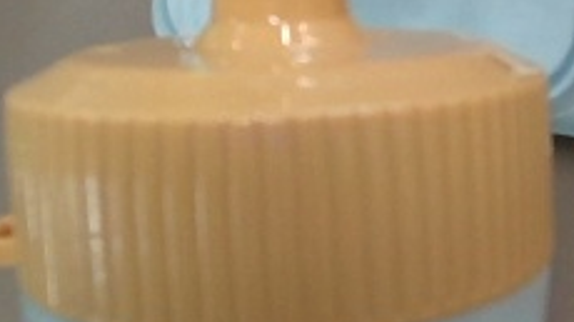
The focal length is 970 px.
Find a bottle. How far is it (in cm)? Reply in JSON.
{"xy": [275, 233], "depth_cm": 7.3}
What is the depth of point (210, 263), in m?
0.073
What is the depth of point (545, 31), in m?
0.255
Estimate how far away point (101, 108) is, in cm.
7.5
